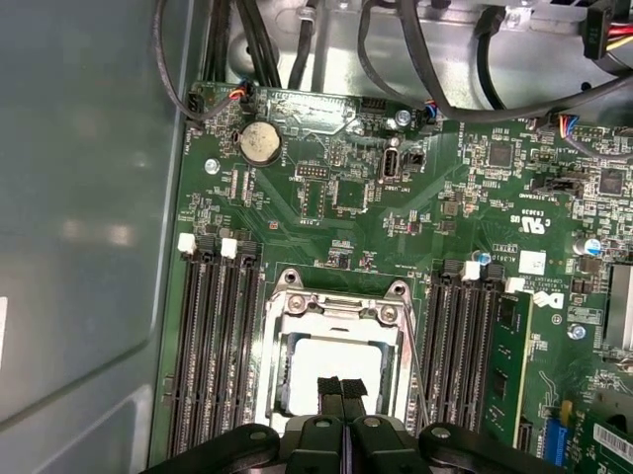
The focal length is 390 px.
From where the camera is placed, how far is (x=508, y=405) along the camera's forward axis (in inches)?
6.77

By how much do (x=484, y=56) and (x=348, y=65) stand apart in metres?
0.071

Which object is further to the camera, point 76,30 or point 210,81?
point 210,81

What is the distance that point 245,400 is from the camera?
7.83 inches

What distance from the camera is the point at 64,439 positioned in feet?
0.432

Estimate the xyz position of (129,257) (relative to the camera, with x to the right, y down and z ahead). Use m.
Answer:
(-0.079, 0.006, 0.164)

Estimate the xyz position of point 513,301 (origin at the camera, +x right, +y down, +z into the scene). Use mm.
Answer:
(91, 27, 178)

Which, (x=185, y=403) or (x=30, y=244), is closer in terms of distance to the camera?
(x=30, y=244)

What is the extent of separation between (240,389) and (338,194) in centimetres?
11.1

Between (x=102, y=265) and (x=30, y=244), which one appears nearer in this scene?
(x=30, y=244)

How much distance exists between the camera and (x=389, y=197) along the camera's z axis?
0.655 feet

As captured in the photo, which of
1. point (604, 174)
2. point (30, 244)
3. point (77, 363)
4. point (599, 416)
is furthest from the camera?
point (604, 174)

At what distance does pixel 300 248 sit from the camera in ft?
0.657

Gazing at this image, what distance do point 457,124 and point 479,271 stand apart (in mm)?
76

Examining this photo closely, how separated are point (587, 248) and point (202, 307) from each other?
0.193m

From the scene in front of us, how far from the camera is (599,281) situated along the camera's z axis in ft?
0.647

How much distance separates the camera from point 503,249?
0.652 feet

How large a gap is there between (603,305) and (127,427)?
24.5 centimetres

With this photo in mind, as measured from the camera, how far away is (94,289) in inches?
5.54

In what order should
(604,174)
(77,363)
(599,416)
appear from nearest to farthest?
(77,363)
(599,416)
(604,174)

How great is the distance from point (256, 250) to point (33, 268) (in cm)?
9.3

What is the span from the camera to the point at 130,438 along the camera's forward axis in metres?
0.192

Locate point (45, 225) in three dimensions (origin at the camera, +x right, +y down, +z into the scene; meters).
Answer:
(-0.078, -0.005, 0.111)
